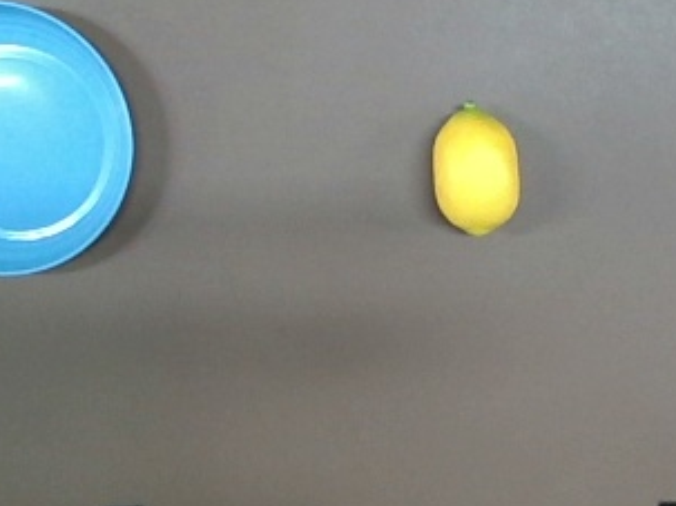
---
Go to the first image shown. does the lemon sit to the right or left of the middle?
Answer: Right.
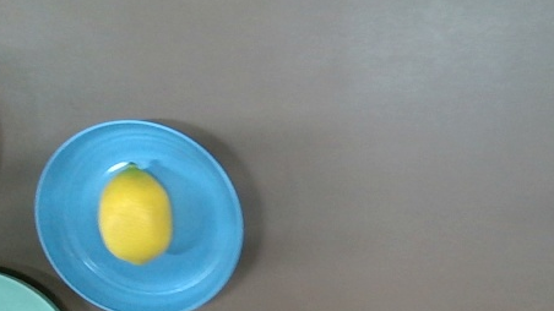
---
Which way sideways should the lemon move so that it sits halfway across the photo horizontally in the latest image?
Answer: Right.
